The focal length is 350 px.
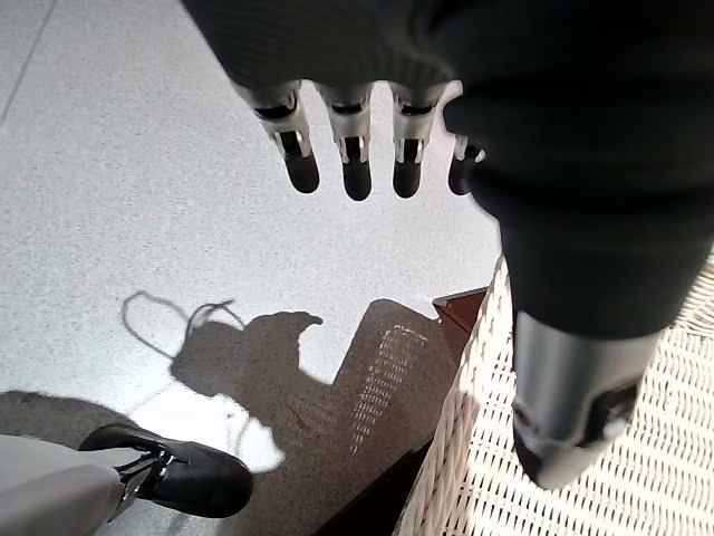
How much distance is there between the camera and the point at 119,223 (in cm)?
49.6

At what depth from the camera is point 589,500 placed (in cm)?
22.5

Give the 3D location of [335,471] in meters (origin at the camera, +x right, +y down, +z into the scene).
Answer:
(-0.041, 0.256, 0.487)

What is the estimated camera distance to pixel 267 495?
45.5 cm

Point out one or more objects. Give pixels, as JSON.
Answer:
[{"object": "dark shoe", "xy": [190, 479]}]

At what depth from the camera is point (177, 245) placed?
51.2cm

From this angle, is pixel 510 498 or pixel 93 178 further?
pixel 93 178

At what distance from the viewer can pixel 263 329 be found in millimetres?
513

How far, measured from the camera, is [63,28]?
22.04 inches

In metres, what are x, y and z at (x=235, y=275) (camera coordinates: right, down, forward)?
(-0.194, -0.019, 0.525)

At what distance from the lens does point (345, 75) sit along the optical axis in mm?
75

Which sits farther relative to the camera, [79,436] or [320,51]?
[79,436]

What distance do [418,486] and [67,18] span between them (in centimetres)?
84.9

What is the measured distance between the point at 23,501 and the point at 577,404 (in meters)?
0.25

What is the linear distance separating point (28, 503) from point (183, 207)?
440mm

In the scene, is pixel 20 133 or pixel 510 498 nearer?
pixel 510 498

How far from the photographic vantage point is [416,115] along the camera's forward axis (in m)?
0.15

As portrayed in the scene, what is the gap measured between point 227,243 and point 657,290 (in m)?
0.55
